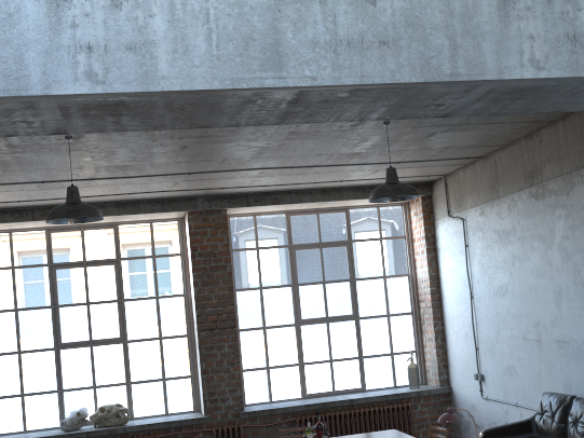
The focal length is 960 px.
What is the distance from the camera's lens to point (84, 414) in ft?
44.2

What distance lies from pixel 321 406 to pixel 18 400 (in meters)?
4.23

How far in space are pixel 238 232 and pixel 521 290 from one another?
5.02m

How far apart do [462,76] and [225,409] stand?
8.78 metres

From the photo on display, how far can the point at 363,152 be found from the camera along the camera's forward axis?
11.0m

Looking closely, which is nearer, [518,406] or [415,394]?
[518,406]

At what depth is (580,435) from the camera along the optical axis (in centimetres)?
876

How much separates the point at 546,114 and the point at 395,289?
5801 millimetres

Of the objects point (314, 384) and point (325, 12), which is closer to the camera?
point (325, 12)

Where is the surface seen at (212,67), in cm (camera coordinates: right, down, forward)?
(-44, -84, 545)

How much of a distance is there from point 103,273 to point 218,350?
210 centimetres

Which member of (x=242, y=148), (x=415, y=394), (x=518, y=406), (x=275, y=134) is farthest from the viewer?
(x=415, y=394)

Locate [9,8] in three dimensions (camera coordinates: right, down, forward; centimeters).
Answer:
(-149, -112, 532)

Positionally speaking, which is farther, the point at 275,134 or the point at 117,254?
the point at 117,254

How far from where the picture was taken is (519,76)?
5729mm

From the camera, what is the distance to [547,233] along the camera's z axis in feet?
33.5

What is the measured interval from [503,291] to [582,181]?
8.65 ft

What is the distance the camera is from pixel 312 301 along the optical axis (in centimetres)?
1462

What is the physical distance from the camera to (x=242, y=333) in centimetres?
1441

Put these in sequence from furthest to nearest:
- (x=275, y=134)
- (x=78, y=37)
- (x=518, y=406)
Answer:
(x=518, y=406) → (x=275, y=134) → (x=78, y=37)

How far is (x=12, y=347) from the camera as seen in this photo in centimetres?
1391

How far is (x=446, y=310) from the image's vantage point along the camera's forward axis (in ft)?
45.6

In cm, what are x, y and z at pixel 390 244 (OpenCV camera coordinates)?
(154, 40, 1491)
